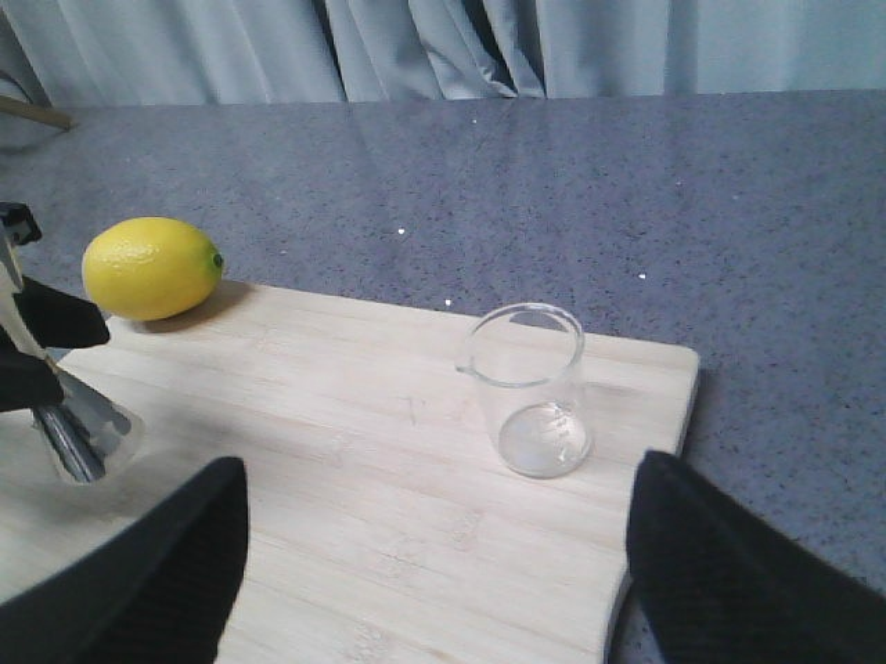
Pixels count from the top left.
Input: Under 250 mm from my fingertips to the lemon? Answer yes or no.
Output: no
